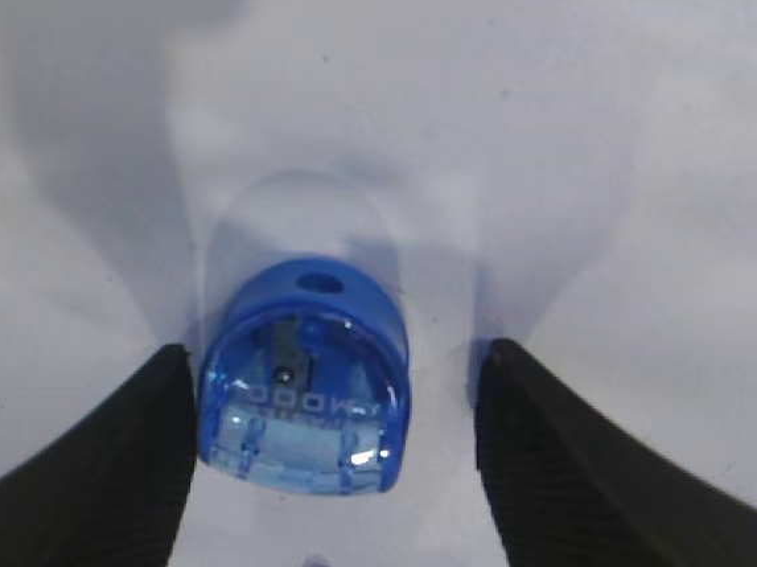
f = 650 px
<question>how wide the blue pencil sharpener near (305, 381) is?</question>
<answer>Roughly 3 centimeters.</answer>
